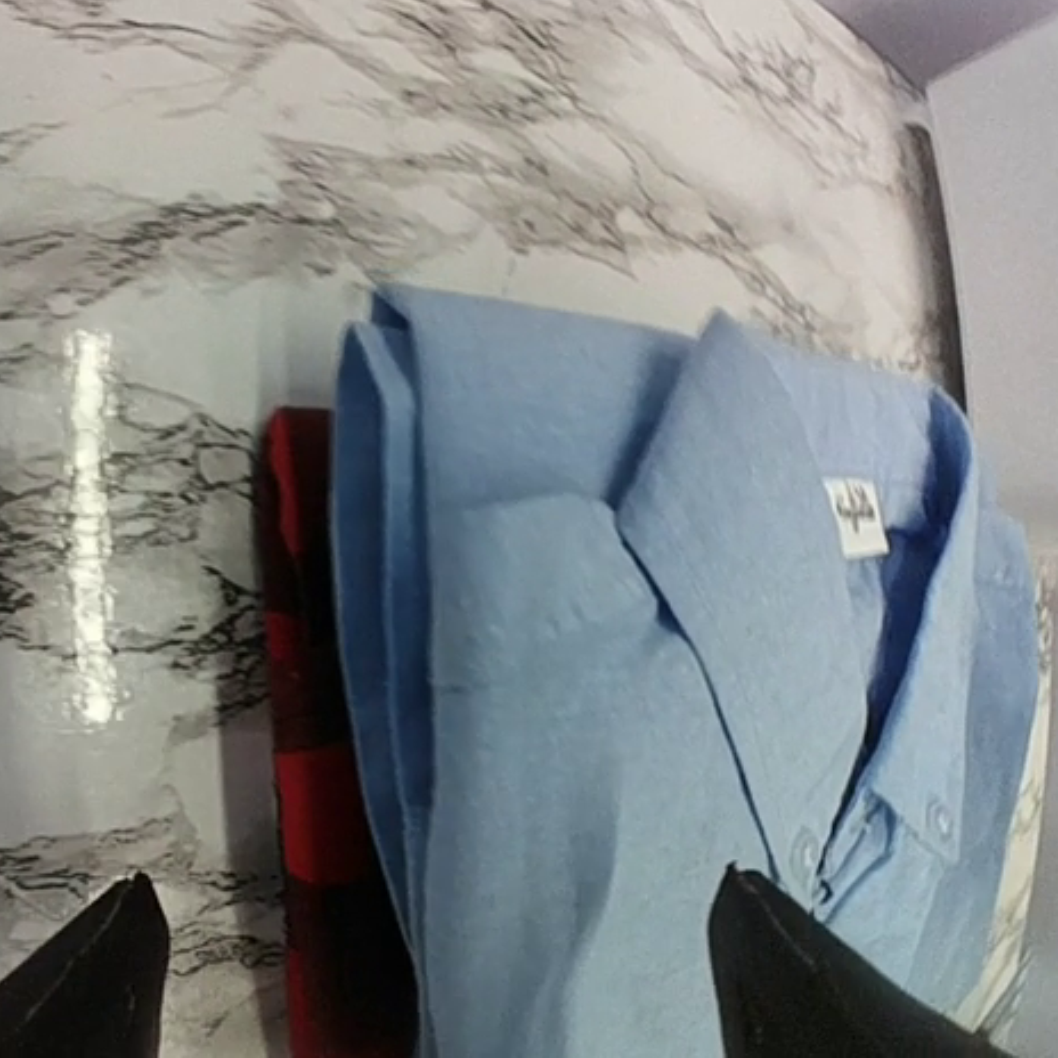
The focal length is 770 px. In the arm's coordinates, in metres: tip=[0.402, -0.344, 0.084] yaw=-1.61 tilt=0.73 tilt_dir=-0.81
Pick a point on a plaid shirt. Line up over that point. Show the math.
Plaid shirt: pixel (334, 835)
Spot straight below the gripper: (321, 845)
Error right in the image ≈ 0.002 m
Error up in the image ≈ 0.002 m
Image right, in the arm's axes = (cos(yaw), sin(yaw)) = (cos(-1.61), sin(-1.61)) = (-0.039, -0.999)
Image up, in the arm's axes = (-sin(yaw), cos(yaw)) = (0.999, -0.039)
Move = error right × image right + error up × image up = 0.002 × (-0.039, -0.999) + 0.002 × (0.999, -0.039) = (0.002, -0.002) m
New position = tip + move = (0.402, -0.344) + (0.002, -0.002) = (0.404, -0.346) m
Distance to move = √(0.002² + (-0.002)²) = 0.003 m
Already lined up (within 0.02 m)? 0.003 < 0.02, so yes
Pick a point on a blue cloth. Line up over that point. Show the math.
Blue cloth: pixel (632, 682)
Spot straight below the gripper: (321, 845)
Error right in the image ≈ 0.039 m
Error up in the image ≈ 0.030 m
Image right, in the arm's axes = (cos(yaw), sin(yaw)) = (cos(-1.61), sin(-1.61)) = (-0.039, -0.999)
Image up, in the arm's axes = (-sin(yaw), cos(yaw)) = (0.999, -0.039)
Move = error right × image right + error up × image up = 0.039 × (-0.039, -0.999) + 0.030 × (0.999, -0.039) = (0.028, -0.040) m
New position = tip + move = (0.402, -0.344) + (0.028, -0.040) = (0.430, -0.384) m
Distance to move = √(0.028² + (-0.040)²) = 0.049 m
Already lined up (within 0.02 m)? 0.049 ≥ 0.02, so no
